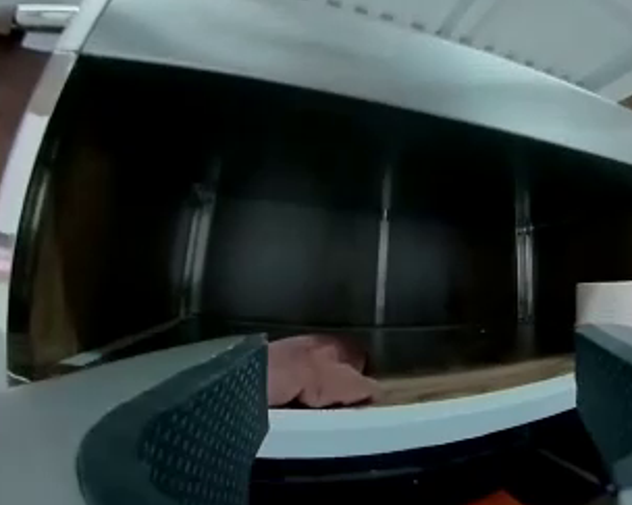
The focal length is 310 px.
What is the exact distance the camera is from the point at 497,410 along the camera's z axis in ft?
0.734

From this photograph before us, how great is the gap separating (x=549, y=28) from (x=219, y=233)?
119.27 inches

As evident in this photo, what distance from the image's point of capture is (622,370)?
5.2cm

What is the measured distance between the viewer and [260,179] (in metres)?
0.495

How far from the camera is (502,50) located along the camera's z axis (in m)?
2.220

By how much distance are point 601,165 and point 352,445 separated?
36.5 cm

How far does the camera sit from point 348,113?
23.1 cm

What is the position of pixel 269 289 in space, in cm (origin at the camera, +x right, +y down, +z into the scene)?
(-9.0, 7.2, 64.4)

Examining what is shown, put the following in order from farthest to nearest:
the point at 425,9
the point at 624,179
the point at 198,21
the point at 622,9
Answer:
1. the point at 425,9
2. the point at 622,9
3. the point at 624,179
4. the point at 198,21

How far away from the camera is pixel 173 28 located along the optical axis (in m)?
0.201

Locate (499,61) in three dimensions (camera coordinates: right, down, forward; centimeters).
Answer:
(15.6, -17.1, 21.1)

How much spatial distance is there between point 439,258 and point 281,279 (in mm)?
333

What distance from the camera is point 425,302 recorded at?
65.2cm

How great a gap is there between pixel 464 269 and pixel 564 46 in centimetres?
298.4

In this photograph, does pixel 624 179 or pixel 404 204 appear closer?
pixel 624 179

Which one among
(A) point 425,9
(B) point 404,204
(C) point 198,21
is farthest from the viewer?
(A) point 425,9

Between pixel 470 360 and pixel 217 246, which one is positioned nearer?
pixel 470 360

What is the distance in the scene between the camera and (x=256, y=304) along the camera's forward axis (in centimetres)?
64.1

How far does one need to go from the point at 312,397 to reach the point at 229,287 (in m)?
0.427

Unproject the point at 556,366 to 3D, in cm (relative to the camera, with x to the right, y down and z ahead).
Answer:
(25.5, 14.7, 28.7)

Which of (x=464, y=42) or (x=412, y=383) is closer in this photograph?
(x=412, y=383)

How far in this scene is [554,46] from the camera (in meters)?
1.923

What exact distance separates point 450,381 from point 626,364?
0.270 meters
